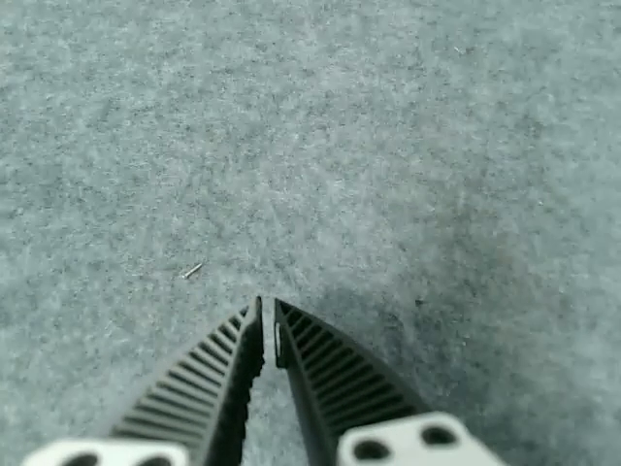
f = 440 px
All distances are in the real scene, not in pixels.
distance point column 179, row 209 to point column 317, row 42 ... 3.6 in.
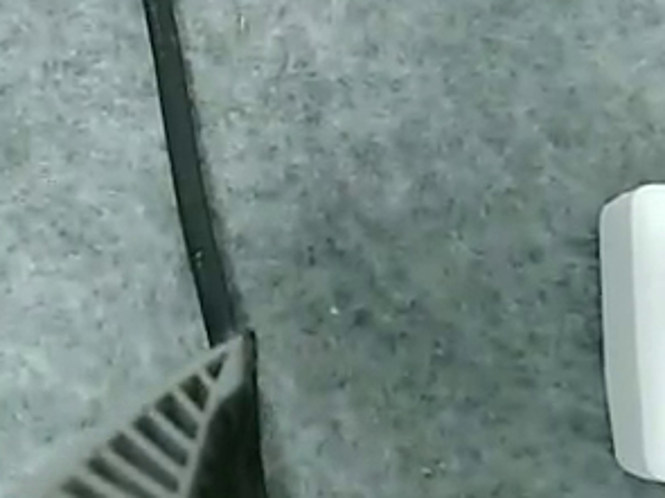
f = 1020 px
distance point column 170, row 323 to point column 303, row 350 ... 0.9 in.
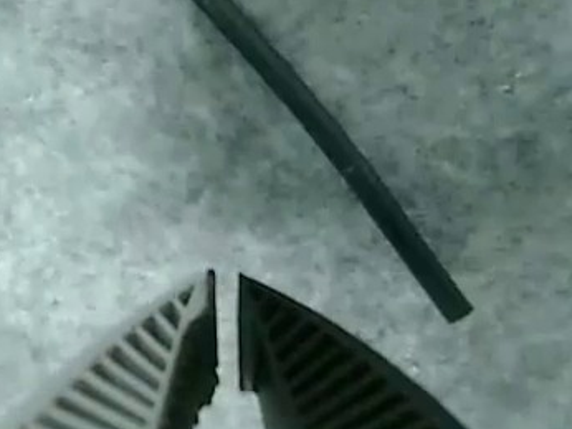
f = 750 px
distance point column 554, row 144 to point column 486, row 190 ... 0.5 in.
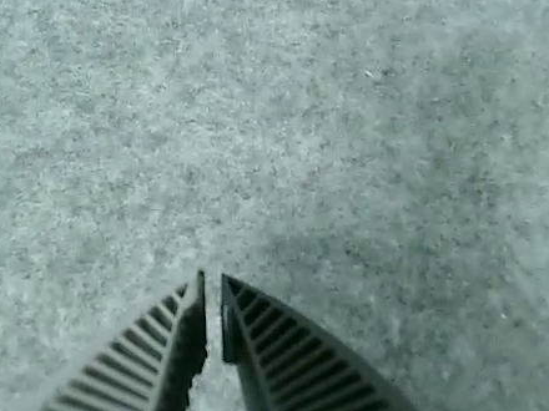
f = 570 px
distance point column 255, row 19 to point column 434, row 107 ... 2.3 in.
